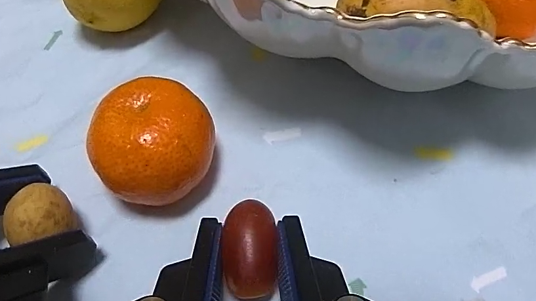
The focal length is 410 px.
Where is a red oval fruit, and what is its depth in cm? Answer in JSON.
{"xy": [247, 238], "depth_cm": 11.3}
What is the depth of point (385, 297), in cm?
11.8
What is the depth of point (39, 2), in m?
0.22
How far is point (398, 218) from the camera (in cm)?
13.5
